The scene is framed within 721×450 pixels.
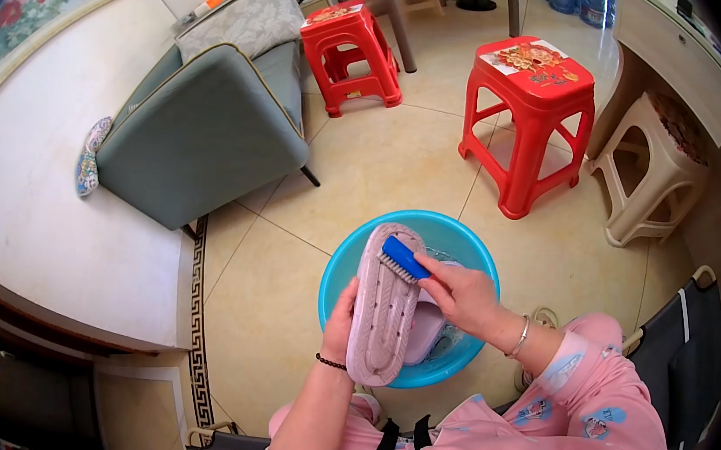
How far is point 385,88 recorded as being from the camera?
44.26 inches

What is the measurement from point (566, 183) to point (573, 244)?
0.243 metres

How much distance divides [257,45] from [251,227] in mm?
1024

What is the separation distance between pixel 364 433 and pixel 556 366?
1.054 feet

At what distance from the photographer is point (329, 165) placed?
1183mm

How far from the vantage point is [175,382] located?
93.3cm

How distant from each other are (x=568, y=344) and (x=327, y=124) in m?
1.350

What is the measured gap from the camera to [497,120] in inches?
39.10

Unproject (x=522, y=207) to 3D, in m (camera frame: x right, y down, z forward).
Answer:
(0.537, -0.061, 0.780)

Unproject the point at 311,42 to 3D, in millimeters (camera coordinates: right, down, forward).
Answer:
(-204, -800, 977)

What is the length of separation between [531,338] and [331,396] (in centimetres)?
26.2

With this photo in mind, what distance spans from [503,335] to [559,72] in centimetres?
66.5

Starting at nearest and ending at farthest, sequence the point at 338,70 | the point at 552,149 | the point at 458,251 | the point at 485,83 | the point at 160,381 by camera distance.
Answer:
the point at 458,251 → the point at 485,83 → the point at 552,149 → the point at 160,381 → the point at 338,70

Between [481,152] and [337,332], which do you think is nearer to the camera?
[337,332]

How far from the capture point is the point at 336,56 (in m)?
1.308

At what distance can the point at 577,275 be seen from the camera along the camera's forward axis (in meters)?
0.647

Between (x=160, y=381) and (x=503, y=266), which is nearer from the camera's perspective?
(x=503, y=266)

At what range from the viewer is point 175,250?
1109mm

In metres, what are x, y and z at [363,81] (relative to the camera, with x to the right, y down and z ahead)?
(0.018, -0.648, 1.109)

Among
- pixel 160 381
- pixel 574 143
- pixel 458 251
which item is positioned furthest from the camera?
pixel 160 381

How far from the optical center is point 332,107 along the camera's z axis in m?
1.261

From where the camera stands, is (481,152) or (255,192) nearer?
(481,152)

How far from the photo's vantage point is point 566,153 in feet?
2.583
